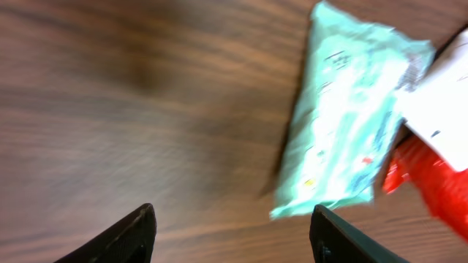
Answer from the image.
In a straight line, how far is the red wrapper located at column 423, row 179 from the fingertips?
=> From the fingertips, the distance to the red wrapper located at column 423, row 179 comes to 6.8 in.
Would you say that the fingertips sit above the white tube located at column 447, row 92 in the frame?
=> No.
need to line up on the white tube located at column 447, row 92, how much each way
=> The sideways and vertical offset from the gripper's axis to the white tube located at column 447, row 92 is 5.5 in right and 1.2 in up.
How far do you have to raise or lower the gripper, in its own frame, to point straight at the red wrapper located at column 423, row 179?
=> In the end effector's frame, the vertical correction needed to align with the red wrapper located at column 423, row 179 is 1.5 in down.
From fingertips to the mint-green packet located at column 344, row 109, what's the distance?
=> From the fingertips, the distance to the mint-green packet located at column 344, row 109 comes to 4.1 in.
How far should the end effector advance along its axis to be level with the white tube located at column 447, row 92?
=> Moving straight along its axis, the tool tip reaches the level of the white tube located at column 447, row 92 after 3.1 in.
